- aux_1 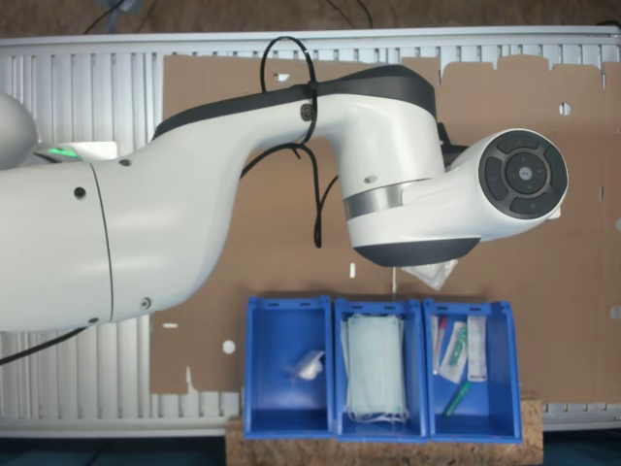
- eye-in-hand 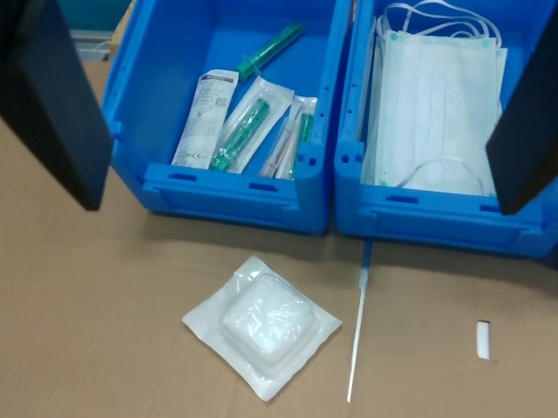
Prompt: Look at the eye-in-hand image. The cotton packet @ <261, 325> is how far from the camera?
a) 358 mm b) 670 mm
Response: a

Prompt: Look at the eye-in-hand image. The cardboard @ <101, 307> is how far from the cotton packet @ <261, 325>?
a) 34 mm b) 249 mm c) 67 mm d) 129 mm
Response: d

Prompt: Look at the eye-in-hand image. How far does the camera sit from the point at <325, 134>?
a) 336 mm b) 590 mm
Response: a

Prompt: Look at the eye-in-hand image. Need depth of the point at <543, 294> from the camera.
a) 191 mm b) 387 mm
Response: b

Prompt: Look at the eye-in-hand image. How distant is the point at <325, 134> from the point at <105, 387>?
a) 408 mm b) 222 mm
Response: b

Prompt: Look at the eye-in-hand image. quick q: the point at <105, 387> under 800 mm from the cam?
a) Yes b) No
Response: a

